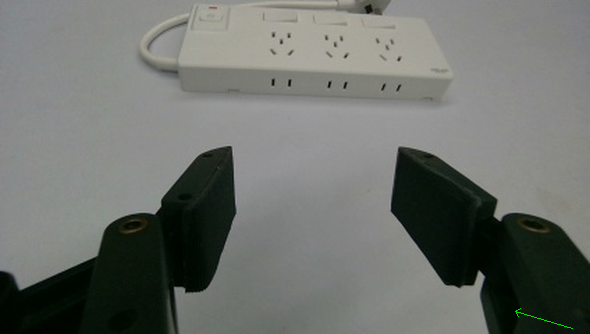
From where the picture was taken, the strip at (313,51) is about 23.8 cm away.
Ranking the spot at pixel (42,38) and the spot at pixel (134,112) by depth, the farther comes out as the spot at pixel (42,38).
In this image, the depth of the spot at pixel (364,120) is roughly 23.5 cm.
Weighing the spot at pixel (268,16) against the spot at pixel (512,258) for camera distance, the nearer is the spot at pixel (512,258).
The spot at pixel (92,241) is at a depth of 16.6 cm.
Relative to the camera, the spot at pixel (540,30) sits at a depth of 33.8 cm.
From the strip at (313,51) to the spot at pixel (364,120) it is 6.7 cm.
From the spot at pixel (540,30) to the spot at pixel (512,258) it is 39.7 cm.
